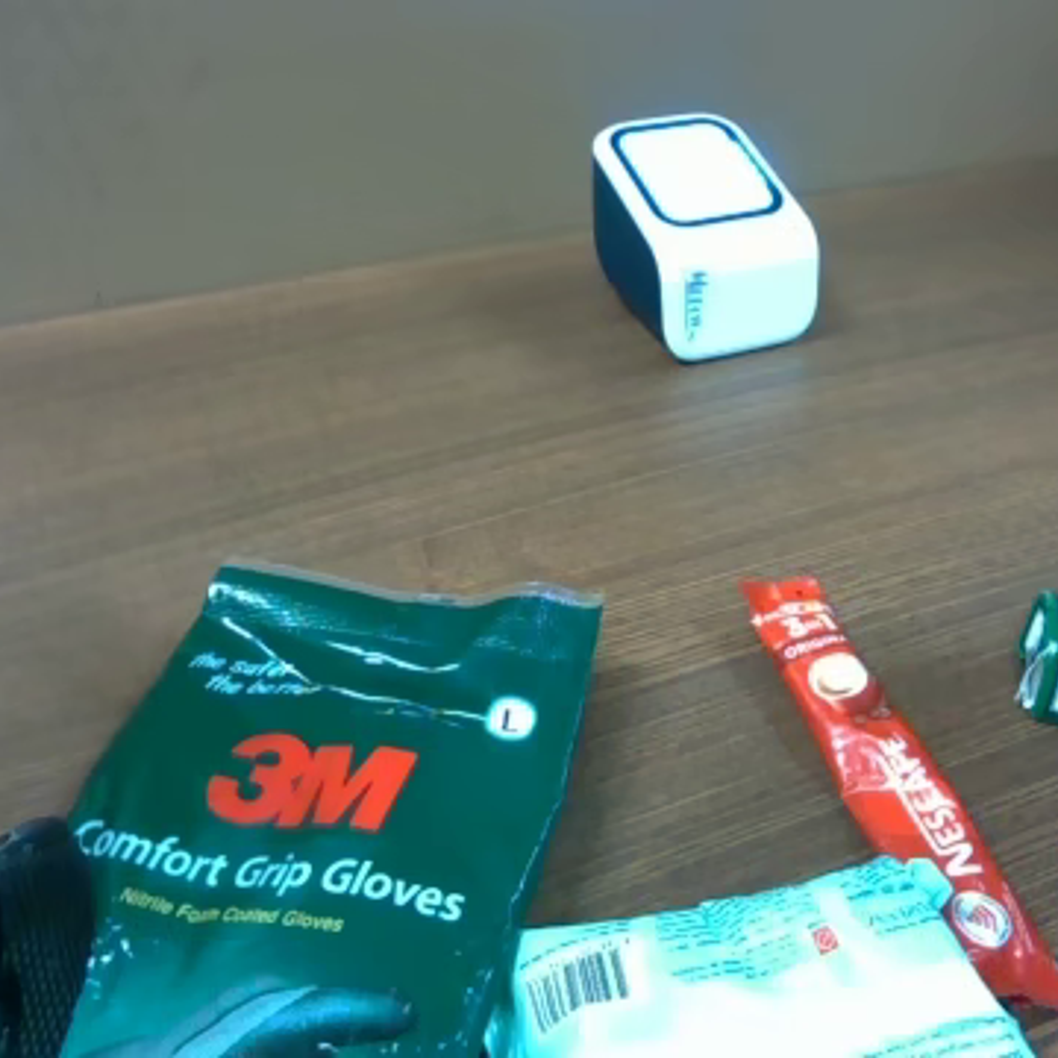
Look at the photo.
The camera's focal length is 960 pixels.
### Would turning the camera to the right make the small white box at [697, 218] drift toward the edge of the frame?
no

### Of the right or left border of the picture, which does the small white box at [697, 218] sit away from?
left

